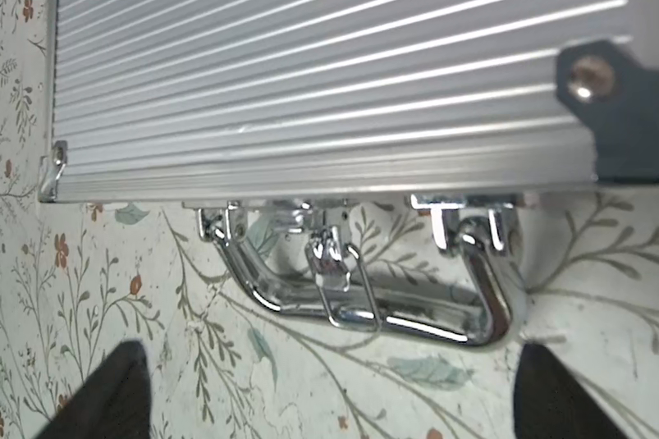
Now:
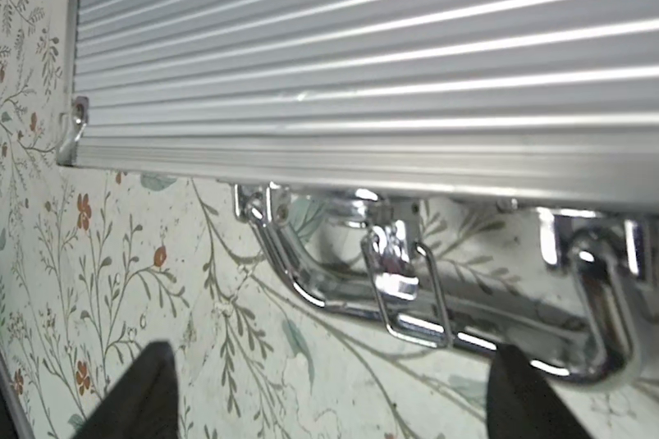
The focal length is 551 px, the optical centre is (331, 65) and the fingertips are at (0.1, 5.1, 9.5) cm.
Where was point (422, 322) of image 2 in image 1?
[357, 312]
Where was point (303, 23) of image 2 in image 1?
[240, 72]
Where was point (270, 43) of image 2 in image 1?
[215, 88]
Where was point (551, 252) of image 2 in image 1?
[441, 238]
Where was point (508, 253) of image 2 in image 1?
[427, 249]
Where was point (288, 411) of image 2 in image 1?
[256, 411]
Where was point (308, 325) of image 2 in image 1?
[270, 330]
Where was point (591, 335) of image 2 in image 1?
[482, 306]
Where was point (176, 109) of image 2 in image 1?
[143, 146]
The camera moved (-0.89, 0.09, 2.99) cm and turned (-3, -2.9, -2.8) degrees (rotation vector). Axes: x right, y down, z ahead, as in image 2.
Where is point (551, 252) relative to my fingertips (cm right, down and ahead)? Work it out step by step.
Match in image 1: (441, 238)
Lens distortion: small
Corrected for the turn = (441, 238) rotated by (3, 2.9, 2.8) degrees = (461, 214)
Parallax in x = 461 − 551 = -90 px
Pixels from centre = 461 − 331 = 130 px
Depth = (focal length × move right − pixels from centre × move ahead) ÷ parallax = (551 × (-0.89) − 130 × 2.99) ÷ (-90) = (-490.39 − 388.7) ÷ (-90) = -879.09 ÷ (-90) = 9.8 cm
Right of the camera ≈ 3.9 cm
Down from the camera ≈ 3.1 cm
From the fingertips = (right, down, depth) − fingertips = (3.9, 3.1, 9.8) − (0.1, 5.1, 9.5) = (3.8, -2.0, 0.3) cm
If I closed now, would that point be between the fingertips? maybe
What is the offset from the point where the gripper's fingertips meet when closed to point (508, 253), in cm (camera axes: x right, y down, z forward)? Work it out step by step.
Match in image 1: (427, 249)
Lens distortion: small
Corrected for the turn = (427, 249) rotated by (3, 2.9, 2.8) degrees = (446, 224)
Parallax in x = 446 − 508 = -62 px
Pixels from centre = 446 − 331 = 115 px
Depth = (focal length × move right − pixels from centre × move ahead) ÷ parallax = (551 × (-0.89) − 115 × 2.99) ÷ (-62) = (-490.39 − 343.85) ÷ (-62) = -834.24 ÷ (-62) = 13.5 cm
Right of the camera ≈ 4.3 cm
Down from the camera ≈ 4.3 cm
From the fingertips = (right, down, depth) − fingertips = (4.3, 4.3, 13.5) − (0.1, 5.1, 9.5) = (4.2, -0.8, 4.0) cm
If I closed now, would that point be between the fingertips? no
